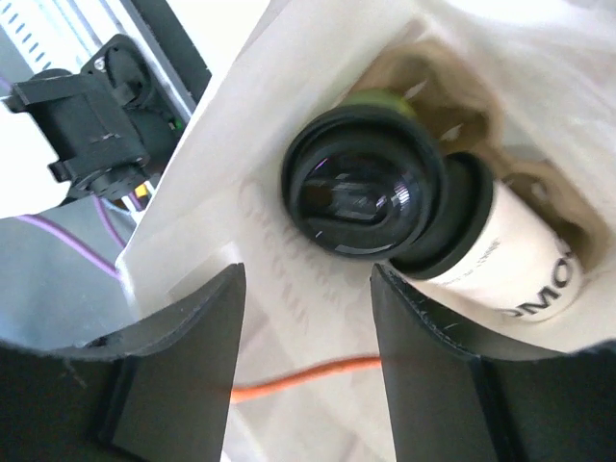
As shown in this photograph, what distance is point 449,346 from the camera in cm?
7.4

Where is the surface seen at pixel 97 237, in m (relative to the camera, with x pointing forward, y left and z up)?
(0.435, 0.250, -0.004)

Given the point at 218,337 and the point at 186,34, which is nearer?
the point at 218,337

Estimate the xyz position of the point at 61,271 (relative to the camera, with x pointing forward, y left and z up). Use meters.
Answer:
(0.465, 0.314, -0.048)

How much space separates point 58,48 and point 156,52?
0.377 ft

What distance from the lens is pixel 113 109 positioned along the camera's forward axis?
0.878 feet

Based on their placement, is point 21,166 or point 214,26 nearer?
point 21,166

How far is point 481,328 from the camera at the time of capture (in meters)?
0.087

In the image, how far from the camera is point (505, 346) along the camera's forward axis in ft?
0.243

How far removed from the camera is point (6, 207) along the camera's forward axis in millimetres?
214

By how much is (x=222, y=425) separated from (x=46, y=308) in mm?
495

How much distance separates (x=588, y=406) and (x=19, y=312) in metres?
0.634

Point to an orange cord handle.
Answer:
(308, 371)

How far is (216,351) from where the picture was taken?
0.105m

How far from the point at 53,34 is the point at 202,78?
168 millimetres

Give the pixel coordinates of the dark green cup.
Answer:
[361,183]

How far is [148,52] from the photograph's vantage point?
14.09 inches

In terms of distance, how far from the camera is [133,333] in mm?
83

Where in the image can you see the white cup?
[515,260]

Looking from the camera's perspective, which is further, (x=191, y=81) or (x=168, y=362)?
(x=191, y=81)

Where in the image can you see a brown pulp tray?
[452, 87]
